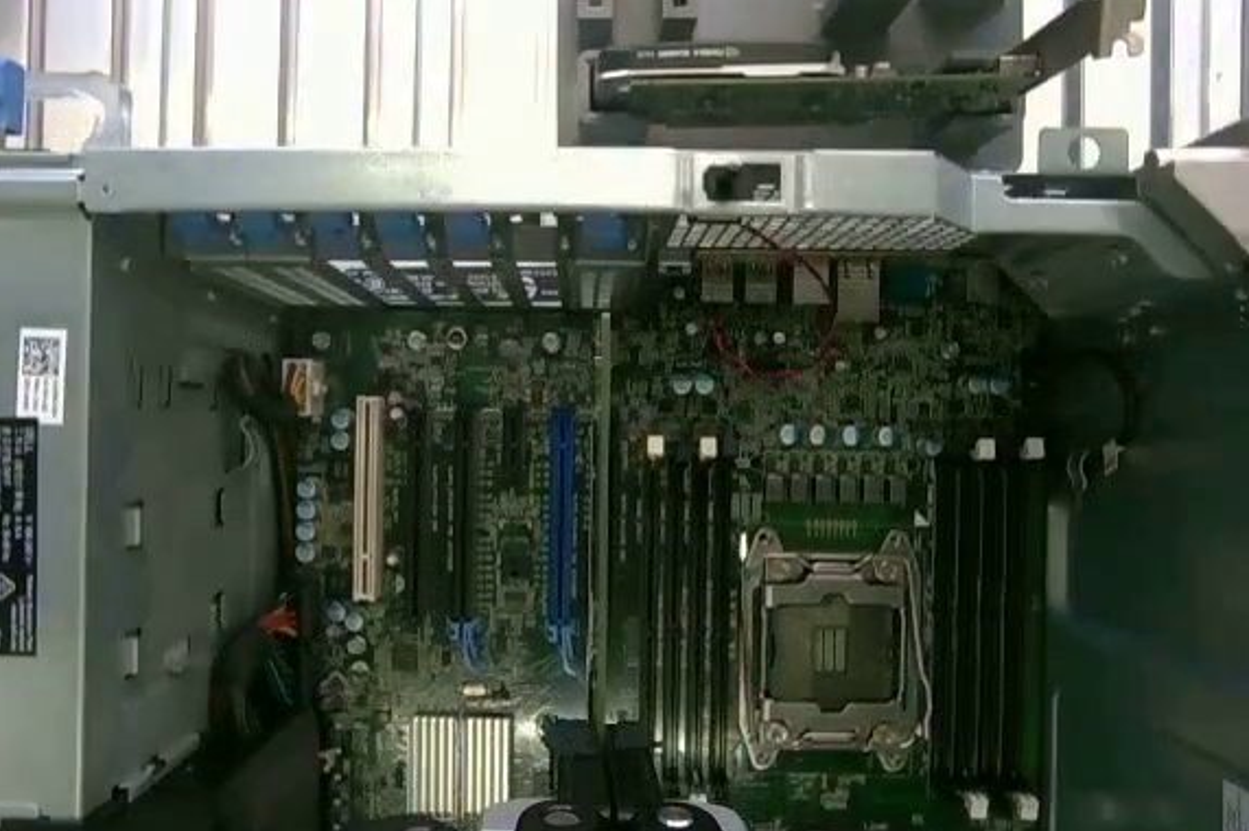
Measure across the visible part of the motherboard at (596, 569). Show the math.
Physical size ≈ 32.0 cm
Edge pixels: (296, 567), (1040, 574)
Size in the image = √((1040 - 296)² + (574 - 567)²) = 744 px
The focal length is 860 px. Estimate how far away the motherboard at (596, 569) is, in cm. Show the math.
Depth = focal length × physical size / size in the image = 860 × 32.0 / 744 = 37.0 cm
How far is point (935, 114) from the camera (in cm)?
33.8
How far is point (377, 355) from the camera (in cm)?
37.6
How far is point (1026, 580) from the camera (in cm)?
36.5
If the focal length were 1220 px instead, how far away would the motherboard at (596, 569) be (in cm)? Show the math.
Depth = focal length × physical size / size in the image = 1220 × 32.0 / 744 = 52.5 cm
